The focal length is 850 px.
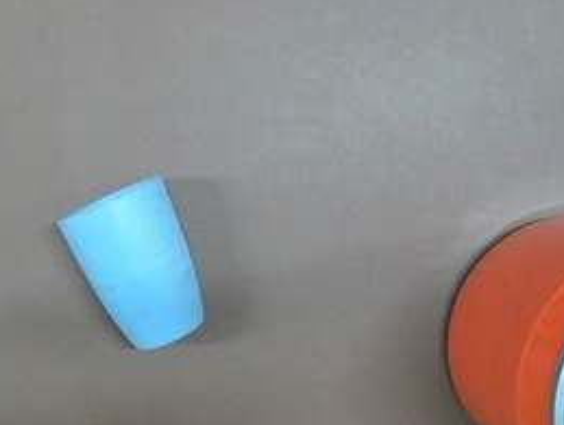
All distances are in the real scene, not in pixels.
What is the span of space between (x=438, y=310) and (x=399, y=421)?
89mm

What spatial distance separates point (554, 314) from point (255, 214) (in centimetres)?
23.9

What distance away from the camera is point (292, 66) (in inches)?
24.20

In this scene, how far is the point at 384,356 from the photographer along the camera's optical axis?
62.5 cm

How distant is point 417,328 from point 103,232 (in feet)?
0.789

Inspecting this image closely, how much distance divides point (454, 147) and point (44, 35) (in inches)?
11.93

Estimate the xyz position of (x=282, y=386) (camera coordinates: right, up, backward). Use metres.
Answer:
(0.000, -0.131, -0.624)

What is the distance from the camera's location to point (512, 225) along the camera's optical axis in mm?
623

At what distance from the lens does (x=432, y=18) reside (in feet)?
2.020

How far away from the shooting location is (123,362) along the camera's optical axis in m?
0.620

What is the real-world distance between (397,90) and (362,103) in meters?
0.026

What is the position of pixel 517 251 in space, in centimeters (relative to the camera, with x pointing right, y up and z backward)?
(15.4, -2.7, -56.5)

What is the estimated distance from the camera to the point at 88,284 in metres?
0.617

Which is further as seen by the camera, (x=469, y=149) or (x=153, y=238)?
(x=469, y=149)

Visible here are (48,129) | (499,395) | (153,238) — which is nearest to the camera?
(499,395)

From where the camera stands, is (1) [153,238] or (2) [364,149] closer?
(1) [153,238]

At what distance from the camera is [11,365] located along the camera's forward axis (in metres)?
0.618

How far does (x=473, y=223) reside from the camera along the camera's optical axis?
0.623 metres

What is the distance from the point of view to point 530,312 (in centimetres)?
47.8

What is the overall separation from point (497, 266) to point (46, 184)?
12.74 inches

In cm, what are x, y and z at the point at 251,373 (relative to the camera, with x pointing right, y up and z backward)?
(-2.3, -12.1, -62.3)

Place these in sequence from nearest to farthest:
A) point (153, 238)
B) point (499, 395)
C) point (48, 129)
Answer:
1. point (499, 395)
2. point (153, 238)
3. point (48, 129)

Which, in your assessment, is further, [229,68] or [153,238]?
[229,68]
